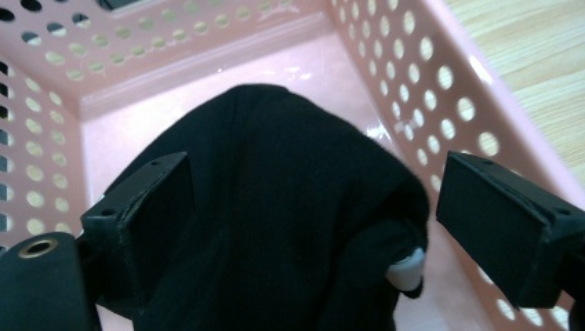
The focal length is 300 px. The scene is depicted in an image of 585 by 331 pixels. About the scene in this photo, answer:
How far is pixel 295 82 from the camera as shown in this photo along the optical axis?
0.201 m

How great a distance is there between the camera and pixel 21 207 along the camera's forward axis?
0.144 metres

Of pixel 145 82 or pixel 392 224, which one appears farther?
pixel 145 82

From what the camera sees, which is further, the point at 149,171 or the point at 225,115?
the point at 225,115

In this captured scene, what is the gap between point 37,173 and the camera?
0.160m

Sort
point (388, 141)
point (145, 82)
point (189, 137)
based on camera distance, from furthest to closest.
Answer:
point (145, 82), point (388, 141), point (189, 137)

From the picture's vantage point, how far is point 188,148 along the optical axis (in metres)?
0.140

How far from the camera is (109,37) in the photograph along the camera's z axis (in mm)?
184

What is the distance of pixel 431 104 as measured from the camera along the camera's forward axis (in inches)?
5.14

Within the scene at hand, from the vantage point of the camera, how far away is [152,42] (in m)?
0.195

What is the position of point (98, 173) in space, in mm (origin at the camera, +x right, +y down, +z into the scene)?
(-126, 5, 194)

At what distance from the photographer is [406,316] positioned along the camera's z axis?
0.148 meters

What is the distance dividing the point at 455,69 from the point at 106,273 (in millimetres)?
124

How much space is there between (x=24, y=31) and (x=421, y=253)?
0.224m

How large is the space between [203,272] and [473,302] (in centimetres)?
13.0

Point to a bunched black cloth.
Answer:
(276, 207)

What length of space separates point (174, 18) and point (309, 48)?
89 mm

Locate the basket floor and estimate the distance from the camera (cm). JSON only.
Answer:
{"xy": [331, 76], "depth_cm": 19.9}

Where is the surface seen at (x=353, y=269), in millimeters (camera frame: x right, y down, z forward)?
(15, 25, 71)
